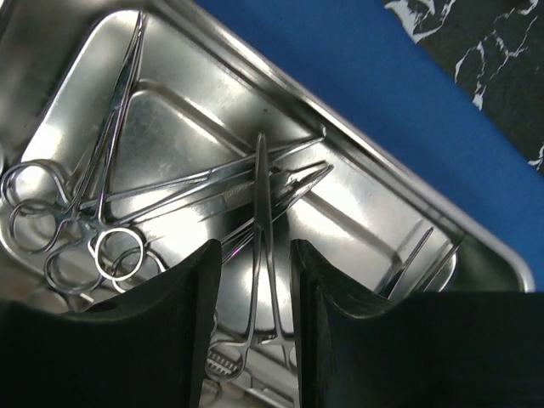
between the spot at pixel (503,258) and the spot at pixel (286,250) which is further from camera The spot at pixel (286,250).
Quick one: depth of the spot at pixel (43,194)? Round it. 17 centimeters.
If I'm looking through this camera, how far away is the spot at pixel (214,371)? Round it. 19 centimeters.
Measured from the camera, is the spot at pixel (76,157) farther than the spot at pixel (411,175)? Yes.
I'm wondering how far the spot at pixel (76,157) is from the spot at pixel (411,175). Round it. 15 centimeters.
